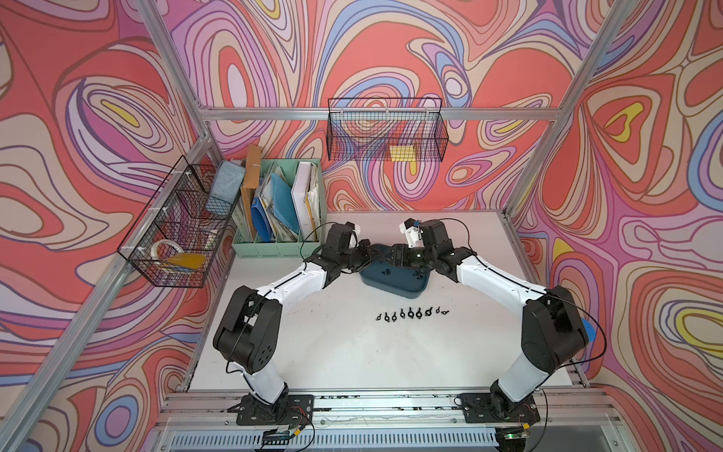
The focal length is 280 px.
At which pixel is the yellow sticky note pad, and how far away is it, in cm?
(408, 155), 84.4 cm
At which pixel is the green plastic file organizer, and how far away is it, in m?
(284, 218), 0.969 m
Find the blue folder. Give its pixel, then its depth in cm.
(283, 206), 96.0 cm
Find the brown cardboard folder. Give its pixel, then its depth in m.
(253, 178), 0.874 m
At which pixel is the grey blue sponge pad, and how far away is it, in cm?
(228, 179), 82.4 cm
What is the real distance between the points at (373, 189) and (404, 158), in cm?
34.7
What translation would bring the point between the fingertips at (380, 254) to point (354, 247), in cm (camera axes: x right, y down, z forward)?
-8.1, -2.5, -6.0
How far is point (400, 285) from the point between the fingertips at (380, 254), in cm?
15.0
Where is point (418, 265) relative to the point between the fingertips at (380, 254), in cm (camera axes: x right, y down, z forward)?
9.8, 2.4, -11.4
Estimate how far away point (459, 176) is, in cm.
113.6
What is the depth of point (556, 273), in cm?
96.8
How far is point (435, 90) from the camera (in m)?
0.884
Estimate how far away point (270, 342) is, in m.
0.486
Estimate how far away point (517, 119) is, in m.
0.956
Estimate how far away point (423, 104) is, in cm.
91.7
